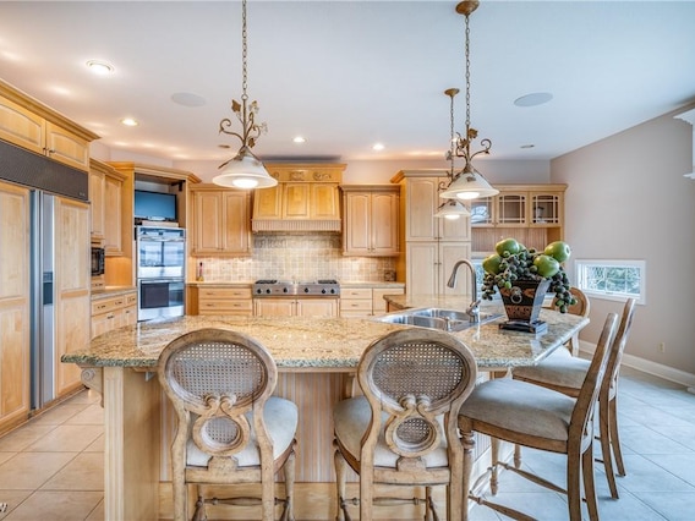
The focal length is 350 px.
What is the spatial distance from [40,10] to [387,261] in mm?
4344

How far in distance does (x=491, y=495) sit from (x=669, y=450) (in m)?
1.42

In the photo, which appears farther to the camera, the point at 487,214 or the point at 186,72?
the point at 487,214

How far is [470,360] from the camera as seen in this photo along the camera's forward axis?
1063mm

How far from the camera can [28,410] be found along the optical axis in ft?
8.27

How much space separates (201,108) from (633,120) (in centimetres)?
449

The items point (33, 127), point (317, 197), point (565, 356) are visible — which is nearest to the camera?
point (565, 356)

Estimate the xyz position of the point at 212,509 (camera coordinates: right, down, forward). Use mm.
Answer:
(-649, 1188, 1639)

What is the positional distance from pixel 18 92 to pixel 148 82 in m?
0.86

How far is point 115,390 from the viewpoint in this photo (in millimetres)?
1272

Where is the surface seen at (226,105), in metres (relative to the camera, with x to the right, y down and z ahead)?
(-1.15, -1.46, 3.26)

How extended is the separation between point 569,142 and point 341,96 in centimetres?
323

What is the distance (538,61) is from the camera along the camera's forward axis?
8.73 ft

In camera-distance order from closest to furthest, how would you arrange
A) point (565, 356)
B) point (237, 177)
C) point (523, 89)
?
point (237, 177) → point (565, 356) → point (523, 89)

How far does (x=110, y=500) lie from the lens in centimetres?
127

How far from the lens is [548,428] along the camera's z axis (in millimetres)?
1394

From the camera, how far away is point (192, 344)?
1038 mm

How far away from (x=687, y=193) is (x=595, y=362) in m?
3.35

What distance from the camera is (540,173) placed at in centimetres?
546

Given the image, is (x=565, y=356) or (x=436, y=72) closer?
(x=565, y=356)

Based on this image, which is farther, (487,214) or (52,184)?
(487,214)

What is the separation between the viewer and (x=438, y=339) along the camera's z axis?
3.43ft

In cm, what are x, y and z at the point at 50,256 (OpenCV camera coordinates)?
(-235, -3, 266)
